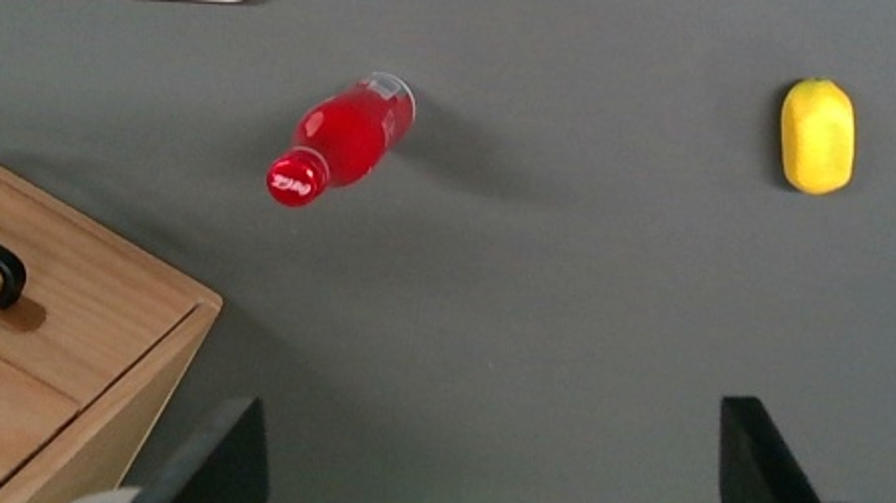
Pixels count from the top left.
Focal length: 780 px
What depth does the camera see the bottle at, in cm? In camera coordinates, the bottle has a depth of 44.6 centimeters.
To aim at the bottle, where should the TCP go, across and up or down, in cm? Depth aside, aligning with the bottle needs a move of 10.1 centimeters left and 2.1 centimeters up.
